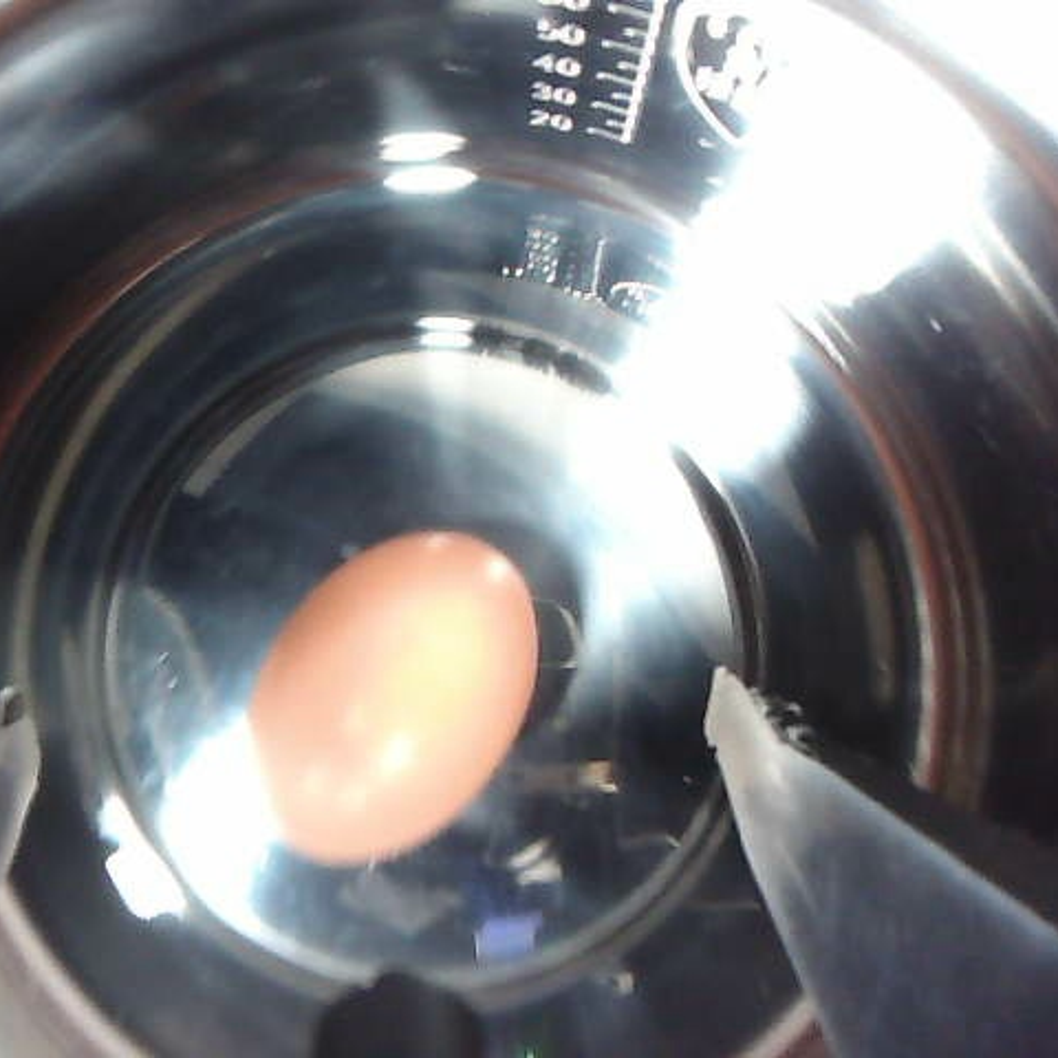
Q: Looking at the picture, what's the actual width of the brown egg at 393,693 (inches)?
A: My estimate is 1.6 in.
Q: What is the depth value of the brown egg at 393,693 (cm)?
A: 15.4 cm.
